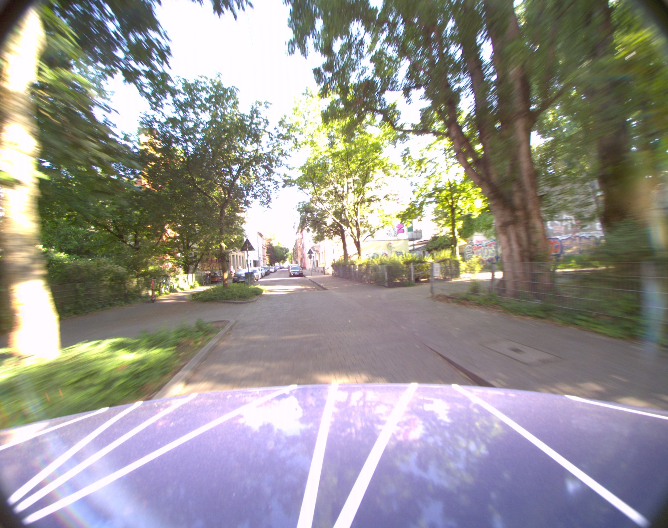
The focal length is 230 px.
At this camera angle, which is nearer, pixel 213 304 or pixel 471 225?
pixel 213 304

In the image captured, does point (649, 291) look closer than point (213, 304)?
Yes

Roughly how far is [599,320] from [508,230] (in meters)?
2.87

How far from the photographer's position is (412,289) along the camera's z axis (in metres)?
11.5

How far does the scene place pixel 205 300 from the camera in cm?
1061

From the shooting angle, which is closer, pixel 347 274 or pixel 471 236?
pixel 347 274

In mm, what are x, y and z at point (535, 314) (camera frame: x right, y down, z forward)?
(4040, 961, 4728)

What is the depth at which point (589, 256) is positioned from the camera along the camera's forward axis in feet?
13.2

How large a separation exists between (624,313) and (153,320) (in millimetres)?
11345

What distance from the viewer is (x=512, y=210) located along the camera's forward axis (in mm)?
5957

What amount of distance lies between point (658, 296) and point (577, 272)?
1.13m

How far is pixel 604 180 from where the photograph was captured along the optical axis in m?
6.88

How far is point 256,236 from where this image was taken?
5747 centimetres

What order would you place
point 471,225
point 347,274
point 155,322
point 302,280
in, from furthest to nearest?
point 302,280 → point 471,225 → point 347,274 → point 155,322

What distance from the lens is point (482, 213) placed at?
6.80 metres

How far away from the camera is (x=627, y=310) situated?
3553mm

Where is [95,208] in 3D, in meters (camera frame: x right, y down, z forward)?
(-3.78, -0.91, 3.70)

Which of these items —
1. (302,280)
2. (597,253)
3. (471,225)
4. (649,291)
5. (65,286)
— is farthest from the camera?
(302,280)

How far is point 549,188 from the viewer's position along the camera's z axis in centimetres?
574

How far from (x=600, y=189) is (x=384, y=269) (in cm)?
758

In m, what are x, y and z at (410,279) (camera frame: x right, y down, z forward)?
(3.77, 0.62, 11.80)

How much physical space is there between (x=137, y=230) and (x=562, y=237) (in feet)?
113

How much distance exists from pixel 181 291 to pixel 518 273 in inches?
729
